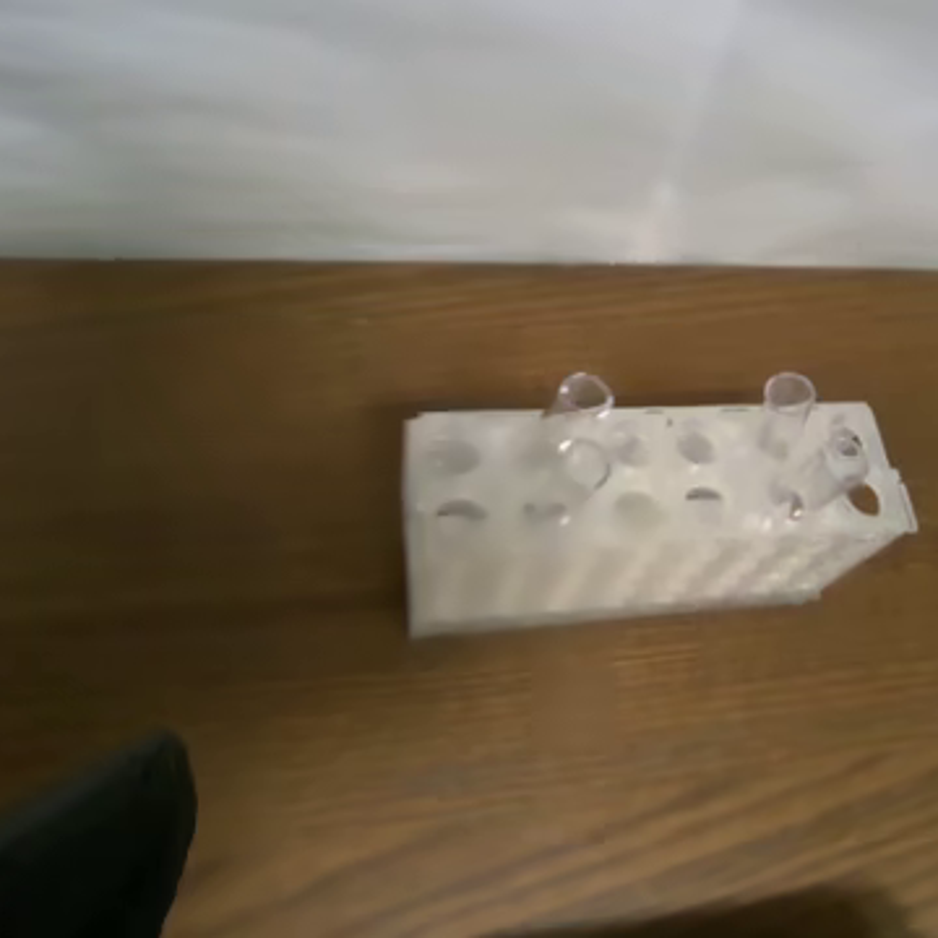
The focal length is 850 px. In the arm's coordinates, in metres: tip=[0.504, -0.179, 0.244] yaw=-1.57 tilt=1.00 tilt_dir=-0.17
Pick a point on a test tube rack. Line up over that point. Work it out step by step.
Test tube rack: pixel (676, 543)
Where the gripper would land: (451, 884)
Error right in the picture ≈ 0.061 m
Error up in the picture ≈ 0.113 m
Picture right, in the arm's axes = (cos(yaw), sin(yaw)) = (cos(-1.57), sin(-1.57)) = (0.001, -1.000)
Picture up, in the arm's axes = (-sin(yaw), cos(yaw)) = (1.000, 0.001)
Move = error right · picture right + error up · picture up = 0.061 · (0.001, -1.000) + 0.113 · (1.000, 0.001) = (0.113, -0.061) m
New position = tip + move = (0.504, -0.179) + (0.113, -0.061) = (0.617, -0.240) m
Length of the move = √(0.113² + (-0.061)²) = 0.128 m
Lined up already (within 0.02 m)? 0.128 ≥ 0.02, so no
